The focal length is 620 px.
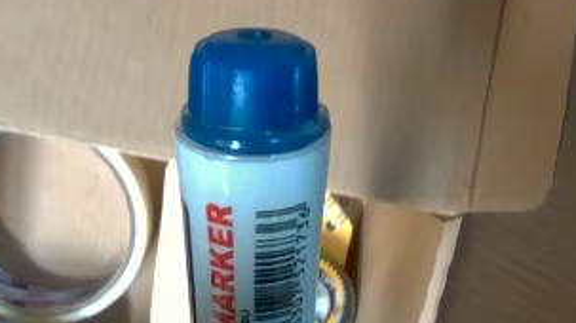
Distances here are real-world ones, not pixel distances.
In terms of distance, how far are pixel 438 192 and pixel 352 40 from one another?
4.9 cm

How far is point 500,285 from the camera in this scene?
0.940 ft

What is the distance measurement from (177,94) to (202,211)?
0.114 metres

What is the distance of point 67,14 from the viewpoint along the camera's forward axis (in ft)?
0.554

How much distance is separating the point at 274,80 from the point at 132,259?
20.5 centimetres

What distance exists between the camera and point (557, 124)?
148 millimetres

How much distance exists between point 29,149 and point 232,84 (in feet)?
0.757

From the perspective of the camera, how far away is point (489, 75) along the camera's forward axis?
18.2 centimetres

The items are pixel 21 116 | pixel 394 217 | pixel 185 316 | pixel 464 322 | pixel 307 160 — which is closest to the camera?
pixel 307 160

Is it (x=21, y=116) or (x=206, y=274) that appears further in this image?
(x=21, y=116)

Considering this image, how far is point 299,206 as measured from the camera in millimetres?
61

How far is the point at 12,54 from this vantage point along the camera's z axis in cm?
16.6

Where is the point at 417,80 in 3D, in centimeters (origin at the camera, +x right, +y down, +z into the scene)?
(3.6, -2.2, 17.8)

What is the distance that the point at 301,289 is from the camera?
0.216 feet

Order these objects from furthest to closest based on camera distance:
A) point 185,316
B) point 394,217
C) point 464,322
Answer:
1. point 464,322
2. point 185,316
3. point 394,217

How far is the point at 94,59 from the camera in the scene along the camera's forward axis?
16.8 centimetres

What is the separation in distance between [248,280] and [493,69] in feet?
0.459

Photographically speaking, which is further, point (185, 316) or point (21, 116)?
point (185, 316)

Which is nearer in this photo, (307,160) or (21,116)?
(307,160)

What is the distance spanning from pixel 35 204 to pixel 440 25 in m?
0.184

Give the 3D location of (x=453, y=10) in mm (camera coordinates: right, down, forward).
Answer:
(46, -42, 181)

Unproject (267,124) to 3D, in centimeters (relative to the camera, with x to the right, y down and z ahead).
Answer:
(-0.2, -0.3, 5.7)

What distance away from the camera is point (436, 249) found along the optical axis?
0.589 ft
